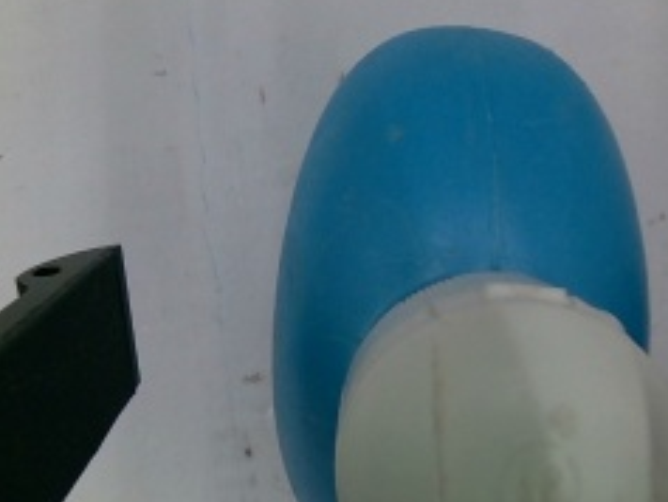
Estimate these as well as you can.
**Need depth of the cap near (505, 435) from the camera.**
2 in.

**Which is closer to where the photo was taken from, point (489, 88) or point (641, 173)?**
Point (489, 88).

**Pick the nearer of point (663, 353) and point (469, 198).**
Point (469, 198).

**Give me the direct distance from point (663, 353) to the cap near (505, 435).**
9 in.

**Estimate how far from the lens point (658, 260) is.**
9 in.

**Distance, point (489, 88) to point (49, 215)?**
8 in.

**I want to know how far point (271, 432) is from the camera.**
10 in.

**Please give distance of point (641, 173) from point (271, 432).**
7 in.

